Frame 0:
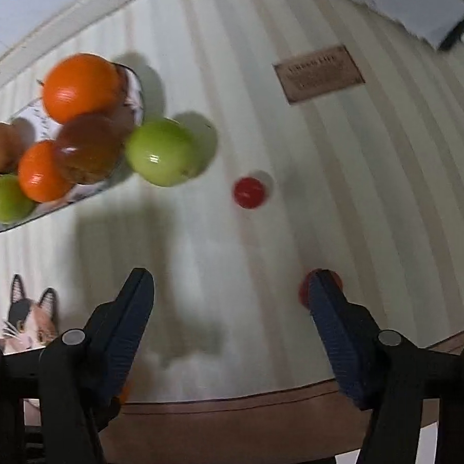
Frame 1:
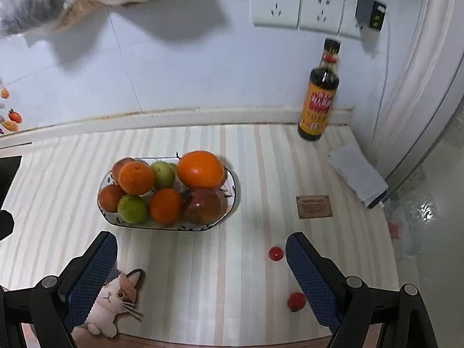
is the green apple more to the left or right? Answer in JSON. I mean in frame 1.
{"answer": "left"}
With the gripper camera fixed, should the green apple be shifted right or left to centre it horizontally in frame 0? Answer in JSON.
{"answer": "right"}
